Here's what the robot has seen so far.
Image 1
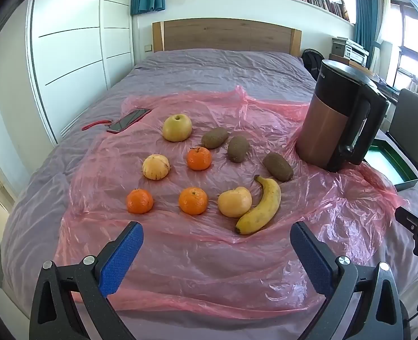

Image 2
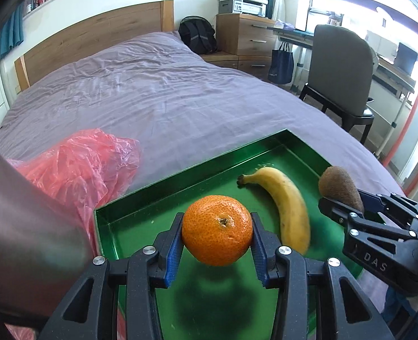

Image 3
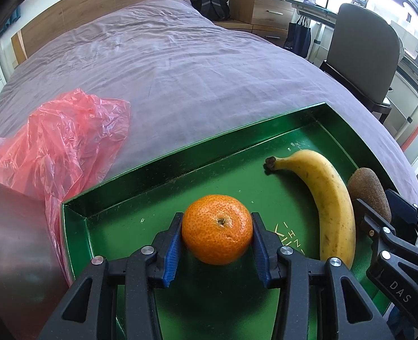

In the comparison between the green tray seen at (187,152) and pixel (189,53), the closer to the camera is the green tray seen at (187,152).
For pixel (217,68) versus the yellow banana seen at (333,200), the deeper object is pixel (217,68).
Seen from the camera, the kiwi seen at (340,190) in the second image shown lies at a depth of 13.6 centimeters.
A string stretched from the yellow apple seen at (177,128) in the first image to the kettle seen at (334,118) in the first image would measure 33.9 centimeters.
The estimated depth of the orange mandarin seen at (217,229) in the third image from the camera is 8.8 centimeters.
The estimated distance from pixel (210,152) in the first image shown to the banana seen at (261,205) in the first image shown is 16.9 centimeters.
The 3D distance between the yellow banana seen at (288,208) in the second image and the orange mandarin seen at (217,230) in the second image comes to 11.4 centimeters.
